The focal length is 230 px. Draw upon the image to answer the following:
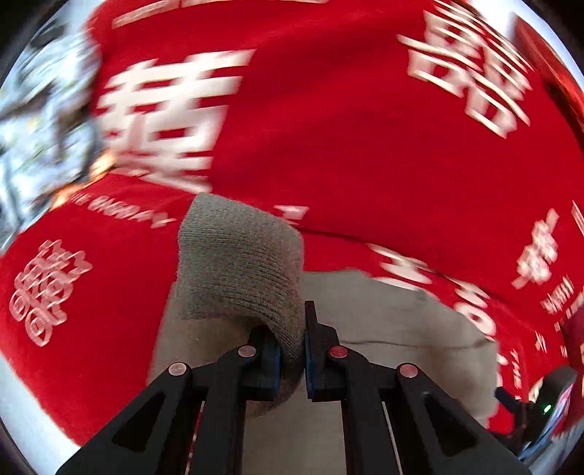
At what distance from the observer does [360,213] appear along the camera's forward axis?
323 mm

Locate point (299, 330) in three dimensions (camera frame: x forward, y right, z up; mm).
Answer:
(94, 2, -36)

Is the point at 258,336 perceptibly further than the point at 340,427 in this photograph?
No

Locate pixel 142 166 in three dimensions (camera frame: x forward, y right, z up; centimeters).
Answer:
(35.5, -30.2, 16.5)

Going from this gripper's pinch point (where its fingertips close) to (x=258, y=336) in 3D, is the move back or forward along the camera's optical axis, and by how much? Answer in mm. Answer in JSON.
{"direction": "back", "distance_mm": 40}

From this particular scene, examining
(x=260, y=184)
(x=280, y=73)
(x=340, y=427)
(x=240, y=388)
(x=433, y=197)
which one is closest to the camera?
(x=240, y=388)

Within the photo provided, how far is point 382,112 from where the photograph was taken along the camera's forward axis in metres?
0.252

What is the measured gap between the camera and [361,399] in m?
0.053

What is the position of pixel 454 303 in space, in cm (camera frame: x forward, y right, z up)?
(36.5, 32.8, -10.9)

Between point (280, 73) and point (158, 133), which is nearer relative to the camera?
point (280, 73)

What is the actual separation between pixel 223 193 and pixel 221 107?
153mm

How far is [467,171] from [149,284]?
49.3 cm

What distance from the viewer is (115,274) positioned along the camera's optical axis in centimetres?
24.7

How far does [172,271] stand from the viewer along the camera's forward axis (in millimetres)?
285

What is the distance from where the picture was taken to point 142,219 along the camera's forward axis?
0.317 metres

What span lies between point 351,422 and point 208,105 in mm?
378

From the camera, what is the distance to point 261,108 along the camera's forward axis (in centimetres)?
27.9

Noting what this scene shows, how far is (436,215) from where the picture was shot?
0.964 feet

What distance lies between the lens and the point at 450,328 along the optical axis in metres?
0.309

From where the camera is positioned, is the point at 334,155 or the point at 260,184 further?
the point at 260,184

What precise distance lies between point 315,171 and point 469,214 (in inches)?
10.30

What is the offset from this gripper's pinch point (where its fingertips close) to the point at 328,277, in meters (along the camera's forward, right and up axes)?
(0.208, 0.053, -0.008)

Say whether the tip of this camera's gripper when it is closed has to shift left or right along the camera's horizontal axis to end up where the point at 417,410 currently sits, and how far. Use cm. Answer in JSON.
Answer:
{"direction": "right", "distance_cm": 3.6}

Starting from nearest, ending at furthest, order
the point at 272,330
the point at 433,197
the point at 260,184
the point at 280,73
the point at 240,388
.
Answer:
the point at 240,388 → the point at 272,330 → the point at 280,73 → the point at 433,197 → the point at 260,184

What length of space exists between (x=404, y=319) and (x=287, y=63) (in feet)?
1.367

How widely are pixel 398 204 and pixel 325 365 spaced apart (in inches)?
11.36

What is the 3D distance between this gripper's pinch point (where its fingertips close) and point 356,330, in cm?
18.8
